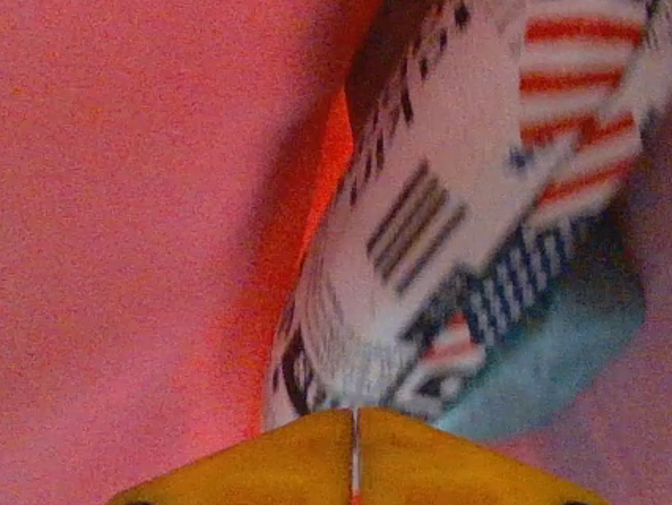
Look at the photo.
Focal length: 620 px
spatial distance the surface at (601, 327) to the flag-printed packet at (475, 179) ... 4.9 centimetres
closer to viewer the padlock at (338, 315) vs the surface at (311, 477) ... not visible
